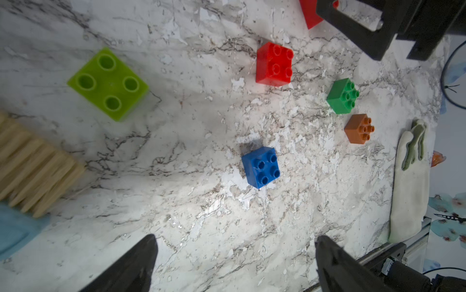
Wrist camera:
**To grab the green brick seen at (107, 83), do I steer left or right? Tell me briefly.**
Looks like left.

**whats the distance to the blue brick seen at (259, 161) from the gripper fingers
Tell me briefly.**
Estimated at 3.2 in.

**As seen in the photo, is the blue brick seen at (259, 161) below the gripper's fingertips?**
No.

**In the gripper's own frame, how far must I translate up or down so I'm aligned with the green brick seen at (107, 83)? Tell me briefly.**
Shift 3.0 in up.

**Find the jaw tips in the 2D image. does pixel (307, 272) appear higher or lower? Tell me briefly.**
Pixel (307, 272) is lower in the 2D image.

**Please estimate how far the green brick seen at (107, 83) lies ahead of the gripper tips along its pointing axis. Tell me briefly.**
Looks like 1.9 in.

